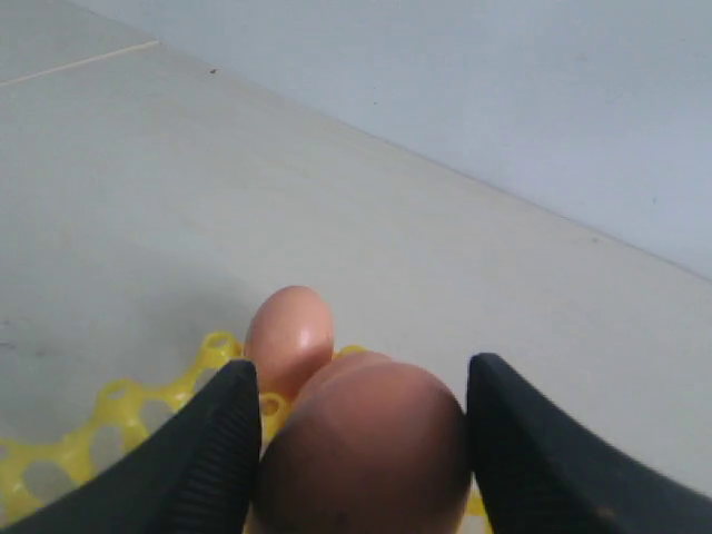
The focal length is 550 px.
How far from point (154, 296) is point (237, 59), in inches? 14.2 in
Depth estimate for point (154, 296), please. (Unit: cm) 35.5 cm from the camera.
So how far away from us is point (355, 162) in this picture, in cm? It's roughly 49.9 cm from the lens.
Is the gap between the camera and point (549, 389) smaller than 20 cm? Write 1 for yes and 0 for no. 0
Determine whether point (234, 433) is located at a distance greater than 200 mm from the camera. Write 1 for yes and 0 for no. 0
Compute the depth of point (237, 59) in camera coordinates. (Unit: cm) Roughly 62.1 cm from the viewpoint.
